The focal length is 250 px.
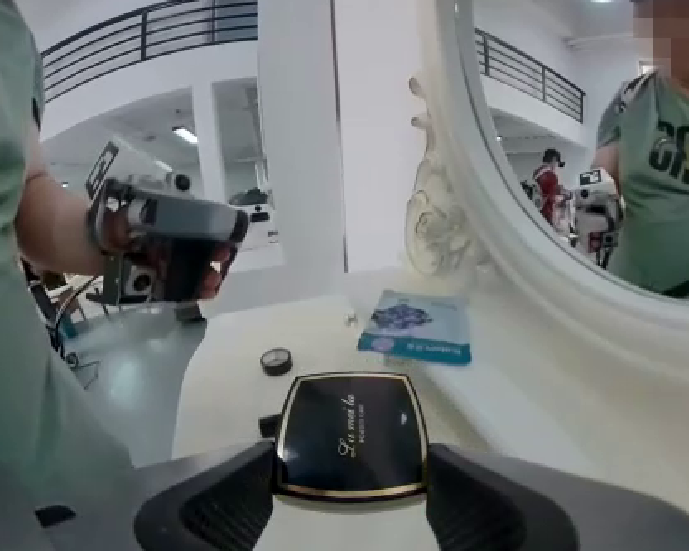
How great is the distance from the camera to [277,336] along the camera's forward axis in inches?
17.67

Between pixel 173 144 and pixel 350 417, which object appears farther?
pixel 173 144

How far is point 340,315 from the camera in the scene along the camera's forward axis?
517 mm

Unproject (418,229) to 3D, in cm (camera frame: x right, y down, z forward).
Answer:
(11.4, -7.4, 38.7)

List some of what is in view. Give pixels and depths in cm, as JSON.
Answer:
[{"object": "black compact", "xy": [351, 437], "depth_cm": 8.5}]

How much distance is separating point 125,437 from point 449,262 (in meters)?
1.824

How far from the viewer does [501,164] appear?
26.6cm

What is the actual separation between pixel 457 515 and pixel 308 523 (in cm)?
17.7

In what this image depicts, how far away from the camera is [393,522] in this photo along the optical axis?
0.145 metres

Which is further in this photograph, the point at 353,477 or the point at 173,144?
the point at 173,144

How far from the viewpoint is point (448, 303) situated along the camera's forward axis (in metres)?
0.326

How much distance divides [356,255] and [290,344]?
22.12 inches

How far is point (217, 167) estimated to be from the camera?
263.3cm

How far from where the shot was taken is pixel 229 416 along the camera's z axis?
0.267 metres

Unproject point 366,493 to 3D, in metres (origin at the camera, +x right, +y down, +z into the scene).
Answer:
(0.008, 0.078, 0.068)

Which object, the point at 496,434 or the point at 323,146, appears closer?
the point at 496,434

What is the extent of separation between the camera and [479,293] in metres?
0.297

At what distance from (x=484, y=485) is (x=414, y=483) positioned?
0.108 ft
